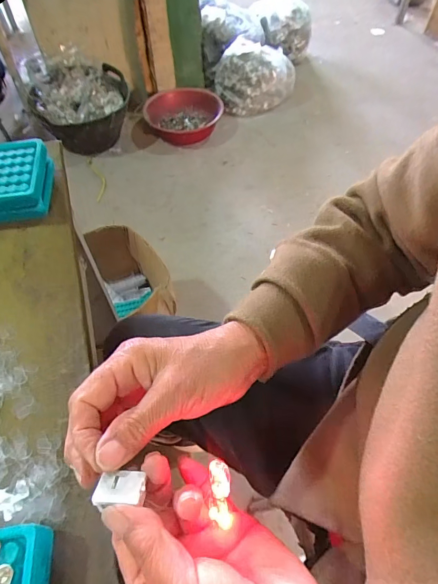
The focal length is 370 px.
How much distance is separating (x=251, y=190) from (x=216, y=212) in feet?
0.624

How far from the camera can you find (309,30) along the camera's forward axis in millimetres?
2044

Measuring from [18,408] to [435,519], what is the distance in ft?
0.938

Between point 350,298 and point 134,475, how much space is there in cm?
20.7

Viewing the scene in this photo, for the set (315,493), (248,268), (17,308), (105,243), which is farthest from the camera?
(248,268)

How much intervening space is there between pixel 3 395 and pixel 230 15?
197.3cm

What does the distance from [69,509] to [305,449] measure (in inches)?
7.85

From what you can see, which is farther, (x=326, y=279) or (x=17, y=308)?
(x=17, y=308)

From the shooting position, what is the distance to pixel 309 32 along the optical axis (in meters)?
2.048

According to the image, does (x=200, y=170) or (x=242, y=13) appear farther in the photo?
(x=242, y=13)

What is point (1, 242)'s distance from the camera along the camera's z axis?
1.297ft

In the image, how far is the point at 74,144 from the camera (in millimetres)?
1508

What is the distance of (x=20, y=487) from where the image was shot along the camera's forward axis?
0.259 meters

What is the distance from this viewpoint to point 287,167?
1.571 metres

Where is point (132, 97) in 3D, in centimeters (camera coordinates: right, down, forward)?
(-41.0, -92.6, 175.9)

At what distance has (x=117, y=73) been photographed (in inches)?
59.93

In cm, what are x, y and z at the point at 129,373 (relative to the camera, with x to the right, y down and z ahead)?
(-5.6, 5.1, 23.0)

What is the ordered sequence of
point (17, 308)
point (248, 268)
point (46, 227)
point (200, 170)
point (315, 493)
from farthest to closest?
point (200, 170) > point (248, 268) > point (46, 227) > point (17, 308) > point (315, 493)

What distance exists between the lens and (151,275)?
40.69 inches

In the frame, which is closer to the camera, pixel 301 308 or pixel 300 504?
pixel 301 308

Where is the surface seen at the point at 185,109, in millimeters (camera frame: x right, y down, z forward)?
(-164, -881, 1780)

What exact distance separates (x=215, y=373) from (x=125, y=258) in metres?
0.867

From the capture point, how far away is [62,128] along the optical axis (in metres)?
1.424
